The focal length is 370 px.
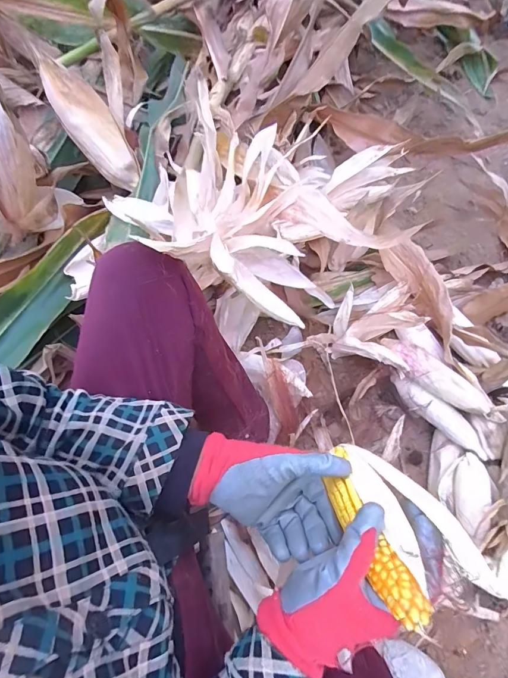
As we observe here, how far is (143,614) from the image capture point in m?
0.256

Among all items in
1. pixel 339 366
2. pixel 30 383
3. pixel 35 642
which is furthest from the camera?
pixel 339 366

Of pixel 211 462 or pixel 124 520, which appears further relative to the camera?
pixel 211 462

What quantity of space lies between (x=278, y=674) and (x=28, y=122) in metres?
1.073

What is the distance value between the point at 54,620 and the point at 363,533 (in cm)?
20.5

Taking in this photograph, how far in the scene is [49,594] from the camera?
0.227 meters

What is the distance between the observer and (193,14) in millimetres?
995

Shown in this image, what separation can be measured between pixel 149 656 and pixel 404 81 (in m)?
1.561

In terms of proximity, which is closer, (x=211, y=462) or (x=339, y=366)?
(x=211, y=462)

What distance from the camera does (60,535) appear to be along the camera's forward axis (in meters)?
0.249

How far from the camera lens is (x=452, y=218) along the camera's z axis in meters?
1.013

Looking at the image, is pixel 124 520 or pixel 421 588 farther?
pixel 124 520

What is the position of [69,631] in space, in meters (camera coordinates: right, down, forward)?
(-0.107, 0.170, 0.214)

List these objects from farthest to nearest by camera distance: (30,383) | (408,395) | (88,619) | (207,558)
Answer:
(408,395) → (207,558) → (30,383) → (88,619)

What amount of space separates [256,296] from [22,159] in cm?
44.1

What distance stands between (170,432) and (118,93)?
708mm

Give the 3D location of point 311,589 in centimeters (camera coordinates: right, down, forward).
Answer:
(4.3, 18.7, 27.4)

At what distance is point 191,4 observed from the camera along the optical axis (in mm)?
960

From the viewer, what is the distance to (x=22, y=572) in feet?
0.728

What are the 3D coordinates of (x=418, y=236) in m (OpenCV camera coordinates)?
(0.465, -0.289, 1.027)

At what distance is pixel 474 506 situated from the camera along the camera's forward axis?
587 mm

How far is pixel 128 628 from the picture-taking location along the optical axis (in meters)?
0.247

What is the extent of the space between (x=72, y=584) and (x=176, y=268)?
316mm
